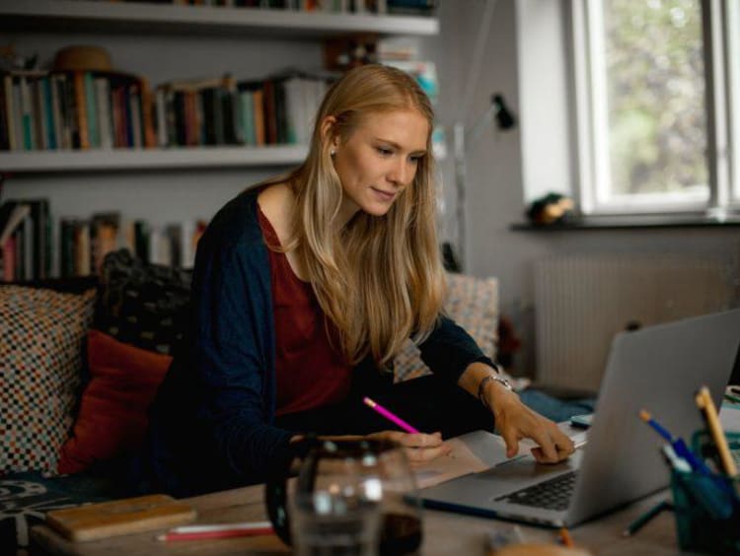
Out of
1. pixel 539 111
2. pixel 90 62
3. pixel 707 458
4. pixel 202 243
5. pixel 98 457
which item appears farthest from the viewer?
pixel 539 111

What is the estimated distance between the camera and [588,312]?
398 centimetres

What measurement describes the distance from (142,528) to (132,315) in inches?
50.0

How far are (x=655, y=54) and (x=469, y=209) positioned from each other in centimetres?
108

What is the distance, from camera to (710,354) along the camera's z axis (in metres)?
1.09

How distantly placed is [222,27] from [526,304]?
5.88 feet

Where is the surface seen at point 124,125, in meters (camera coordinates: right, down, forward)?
(-0.84, -0.52, 3.33)

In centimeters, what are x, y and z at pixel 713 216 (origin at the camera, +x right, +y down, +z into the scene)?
(126, -23, 358)

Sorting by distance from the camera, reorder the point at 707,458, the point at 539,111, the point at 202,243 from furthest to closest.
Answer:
the point at 539,111 > the point at 202,243 > the point at 707,458

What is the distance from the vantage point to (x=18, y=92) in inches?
124

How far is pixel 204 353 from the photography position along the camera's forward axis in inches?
58.9

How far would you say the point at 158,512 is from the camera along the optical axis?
3.37 feet

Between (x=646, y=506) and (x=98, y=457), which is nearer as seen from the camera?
(x=646, y=506)

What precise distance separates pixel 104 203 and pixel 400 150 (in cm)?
213

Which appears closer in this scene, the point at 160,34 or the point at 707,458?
the point at 707,458

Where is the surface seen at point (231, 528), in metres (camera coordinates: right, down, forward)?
(-0.14, 0.25, 0.98)

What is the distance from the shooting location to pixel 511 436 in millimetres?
1310

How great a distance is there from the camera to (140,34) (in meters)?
3.58

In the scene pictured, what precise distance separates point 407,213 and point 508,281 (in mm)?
2627

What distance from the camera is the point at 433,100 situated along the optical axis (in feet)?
13.5

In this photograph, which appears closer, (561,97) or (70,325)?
(70,325)

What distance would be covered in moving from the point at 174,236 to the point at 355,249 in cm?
183

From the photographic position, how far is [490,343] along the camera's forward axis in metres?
2.66
